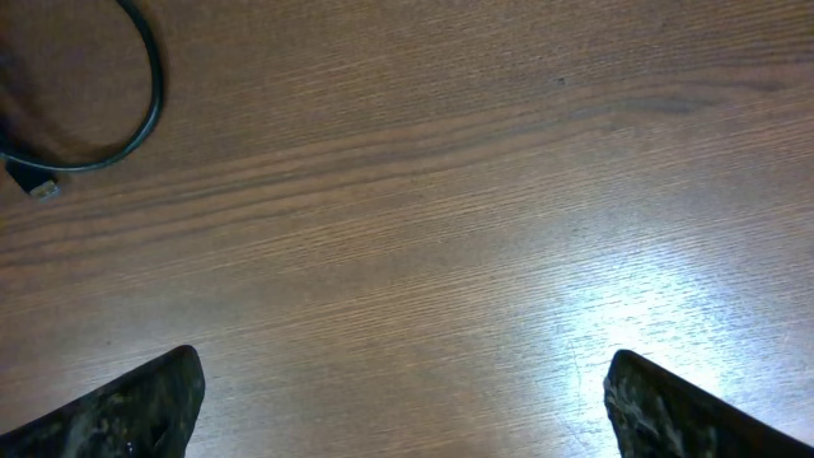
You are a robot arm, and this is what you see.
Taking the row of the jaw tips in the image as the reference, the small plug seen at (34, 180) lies above it.
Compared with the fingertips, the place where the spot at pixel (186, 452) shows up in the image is lower.
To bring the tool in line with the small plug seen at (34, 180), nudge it left.
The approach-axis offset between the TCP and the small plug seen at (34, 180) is 16.0 centimeters.
